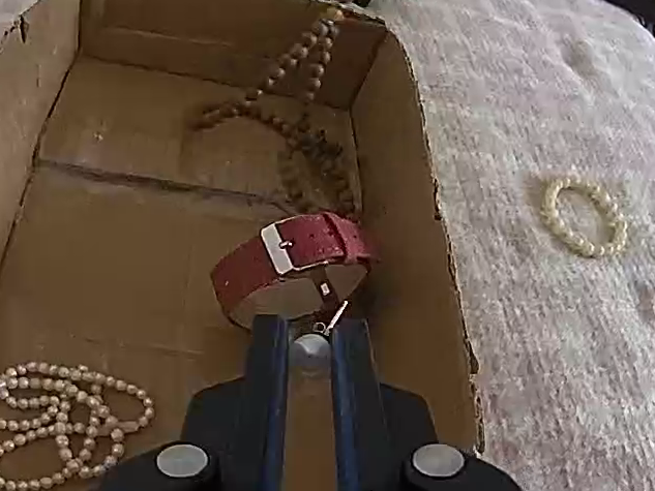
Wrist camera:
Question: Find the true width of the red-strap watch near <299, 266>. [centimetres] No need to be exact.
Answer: about 6 cm

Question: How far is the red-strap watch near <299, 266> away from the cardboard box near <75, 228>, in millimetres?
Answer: about 106 mm

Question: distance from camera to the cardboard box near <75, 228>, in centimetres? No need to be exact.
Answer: about 26 cm

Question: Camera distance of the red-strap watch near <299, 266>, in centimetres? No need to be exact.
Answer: about 21 cm

